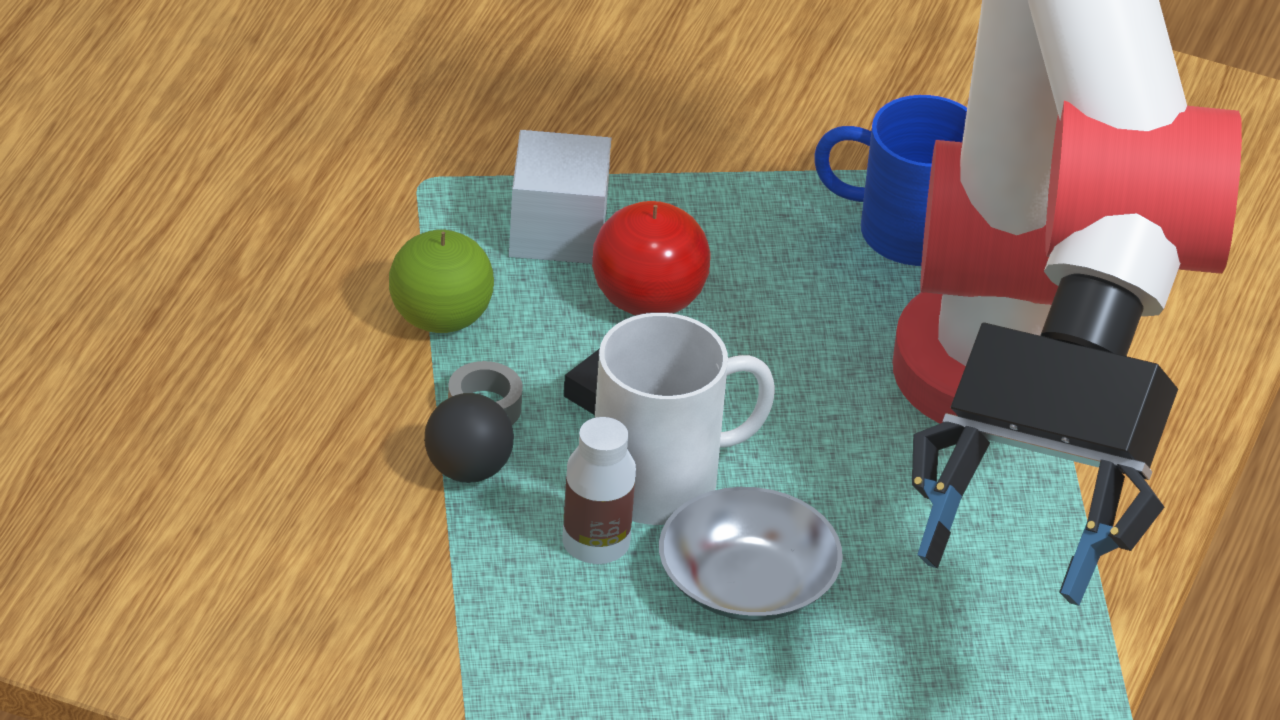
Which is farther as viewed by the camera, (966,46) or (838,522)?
(966,46)

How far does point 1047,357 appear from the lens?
292.6 centimetres

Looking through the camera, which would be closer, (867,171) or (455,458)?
(455,458)

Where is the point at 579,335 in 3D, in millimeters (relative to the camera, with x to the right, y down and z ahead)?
(-40, -16, 3272)

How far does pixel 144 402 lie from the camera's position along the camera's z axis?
320.1 centimetres

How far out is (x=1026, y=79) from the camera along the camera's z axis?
9.941 feet

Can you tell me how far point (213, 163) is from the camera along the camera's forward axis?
3.381 m

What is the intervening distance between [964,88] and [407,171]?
1.324 ft

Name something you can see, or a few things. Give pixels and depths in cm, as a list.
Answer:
- ball (469, 437): 312.3 cm
- mug (895, 170): 329.7 cm

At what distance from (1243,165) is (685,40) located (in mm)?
401

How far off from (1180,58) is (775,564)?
611 millimetres

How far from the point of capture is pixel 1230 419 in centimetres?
324.9

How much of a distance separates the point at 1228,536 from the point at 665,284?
48.28 inches

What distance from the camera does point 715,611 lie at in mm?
3057

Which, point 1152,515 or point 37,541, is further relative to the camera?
point 37,541

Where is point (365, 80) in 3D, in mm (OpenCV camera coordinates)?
(-191, -194, 3457)

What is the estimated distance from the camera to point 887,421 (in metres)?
3.228

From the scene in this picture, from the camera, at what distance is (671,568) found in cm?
308.4
